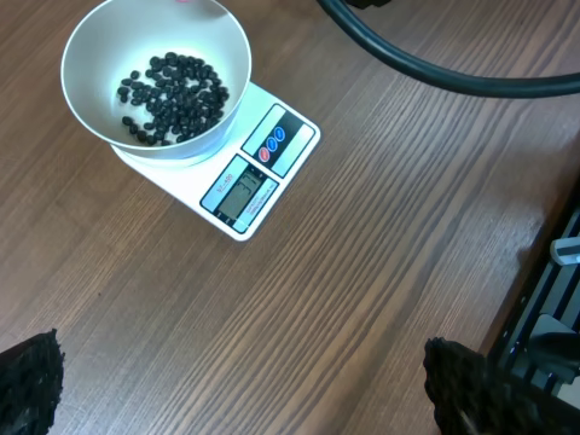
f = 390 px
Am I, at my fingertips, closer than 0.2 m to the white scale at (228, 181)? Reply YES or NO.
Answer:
NO
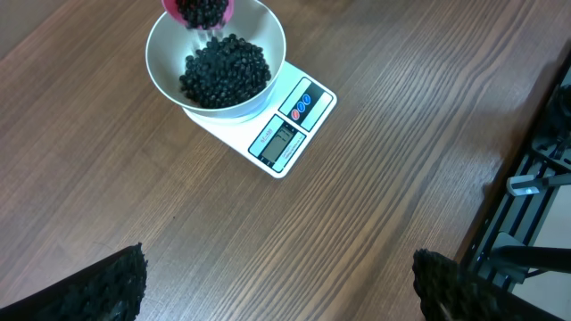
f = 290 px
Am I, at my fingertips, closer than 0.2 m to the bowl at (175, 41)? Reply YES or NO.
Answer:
NO
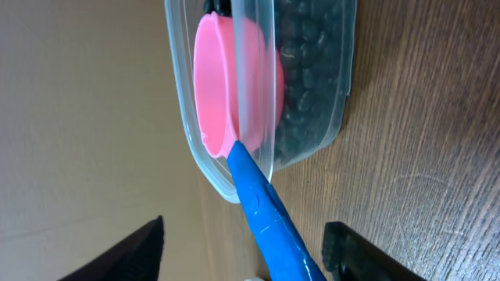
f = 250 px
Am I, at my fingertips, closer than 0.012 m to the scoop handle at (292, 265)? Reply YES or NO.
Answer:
NO
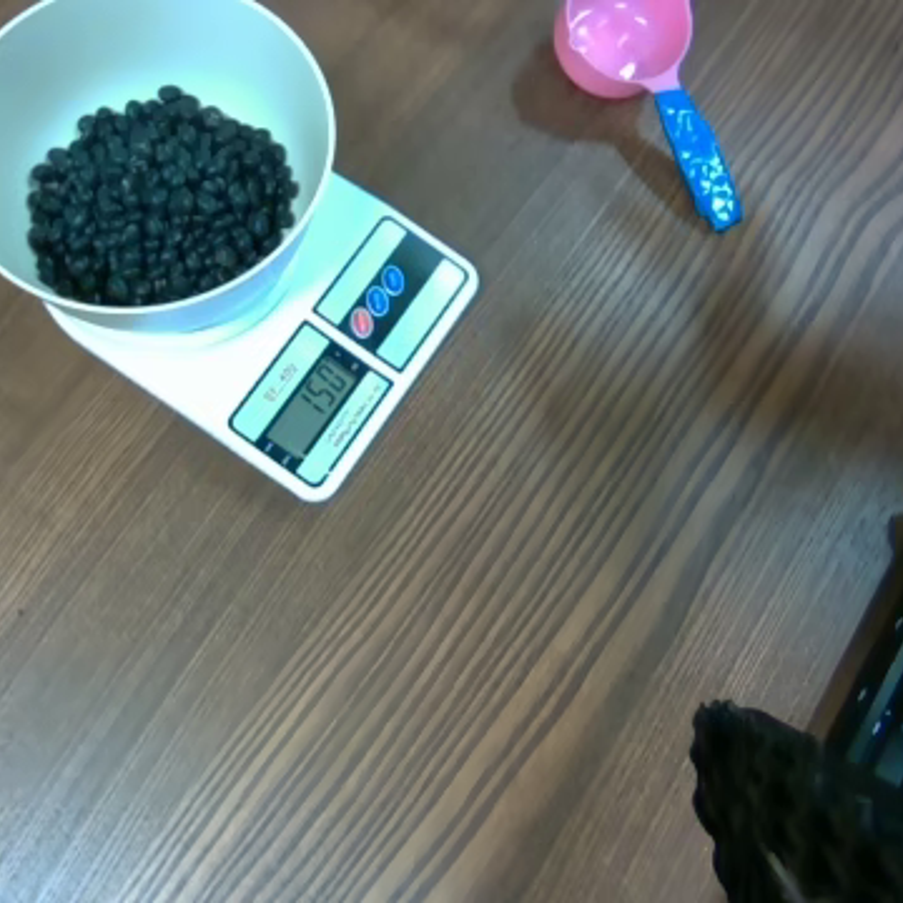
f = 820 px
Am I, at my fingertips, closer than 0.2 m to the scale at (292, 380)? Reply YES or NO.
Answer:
NO
